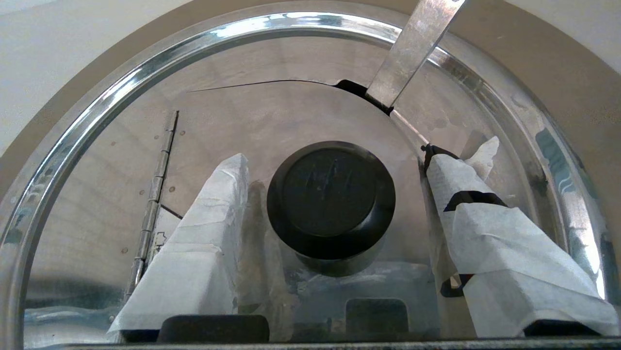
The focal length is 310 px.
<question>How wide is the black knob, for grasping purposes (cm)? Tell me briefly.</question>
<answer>Around 4.3 centimeters, I'd say.</answer>
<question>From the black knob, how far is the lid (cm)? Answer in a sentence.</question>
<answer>The distance is about 6.5 centimeters.</answer>
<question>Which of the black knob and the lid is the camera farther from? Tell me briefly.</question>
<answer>the lid</answer>
